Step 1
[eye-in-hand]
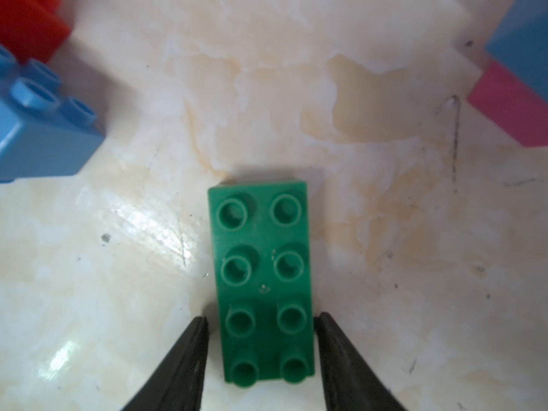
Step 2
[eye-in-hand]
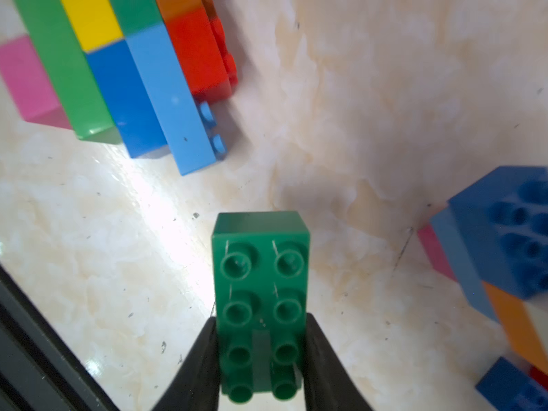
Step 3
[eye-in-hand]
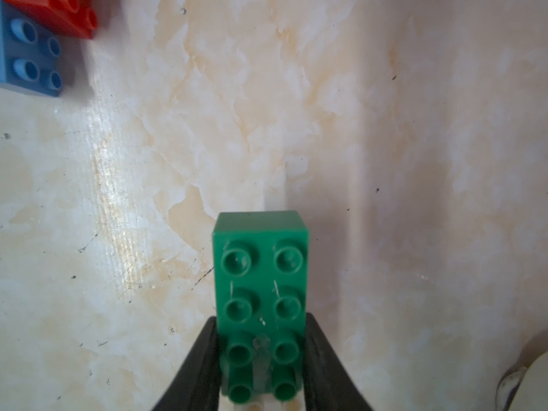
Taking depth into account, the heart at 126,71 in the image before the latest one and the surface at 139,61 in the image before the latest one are 0.3 inches apart.
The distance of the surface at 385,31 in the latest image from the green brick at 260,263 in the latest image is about 6.6 inches.
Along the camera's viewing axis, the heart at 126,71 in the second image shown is 3.9 inches out.
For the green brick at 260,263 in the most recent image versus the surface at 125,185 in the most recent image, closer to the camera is the green brick at 260,263 in the most recent image.
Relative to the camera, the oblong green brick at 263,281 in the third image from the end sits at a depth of 3.1 inches.
